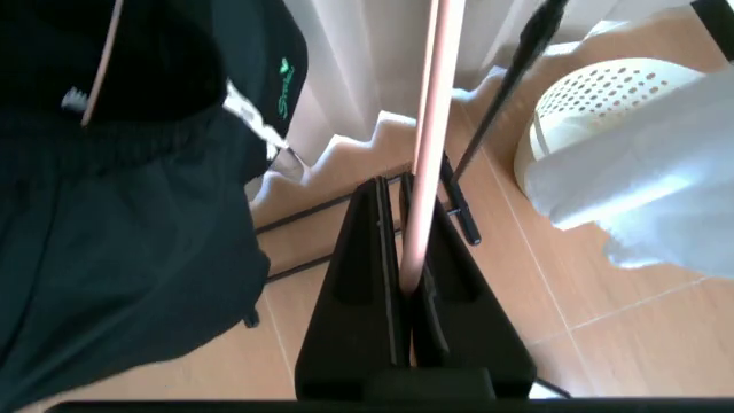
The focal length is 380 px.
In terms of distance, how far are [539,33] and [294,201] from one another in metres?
0.978

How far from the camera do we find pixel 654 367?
3.441 feet

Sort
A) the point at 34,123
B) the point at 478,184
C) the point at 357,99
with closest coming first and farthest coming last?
the point at 34,123 → the point at 357,99 → the point at 478,184

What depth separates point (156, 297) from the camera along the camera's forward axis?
1.002ft

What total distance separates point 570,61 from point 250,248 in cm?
125.0

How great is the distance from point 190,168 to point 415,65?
76.2cm

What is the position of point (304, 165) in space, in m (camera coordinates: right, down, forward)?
(-0.200, -0.127, 1.217)

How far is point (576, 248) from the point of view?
1.145 m

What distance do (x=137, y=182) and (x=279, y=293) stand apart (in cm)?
102.4

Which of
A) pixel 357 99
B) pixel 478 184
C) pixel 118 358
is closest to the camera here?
pixel 118 358

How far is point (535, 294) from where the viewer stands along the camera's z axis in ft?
3.705

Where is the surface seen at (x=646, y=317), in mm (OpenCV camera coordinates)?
(820, 331, 1079)

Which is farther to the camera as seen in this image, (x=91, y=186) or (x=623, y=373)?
(x=623, y=373)

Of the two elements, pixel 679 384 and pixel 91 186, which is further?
pixel 679 384

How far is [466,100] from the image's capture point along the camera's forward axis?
50.57 inches

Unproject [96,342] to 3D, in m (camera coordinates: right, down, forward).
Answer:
(-0.189, 0.097, 0.257)

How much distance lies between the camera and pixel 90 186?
0.765ft

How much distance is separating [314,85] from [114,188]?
66.3cm

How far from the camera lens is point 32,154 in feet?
0.668

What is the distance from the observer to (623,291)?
1.101 m

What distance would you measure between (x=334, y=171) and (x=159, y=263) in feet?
3.313

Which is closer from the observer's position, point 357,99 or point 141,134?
point 141,134

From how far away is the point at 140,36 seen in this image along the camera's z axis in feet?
0.940
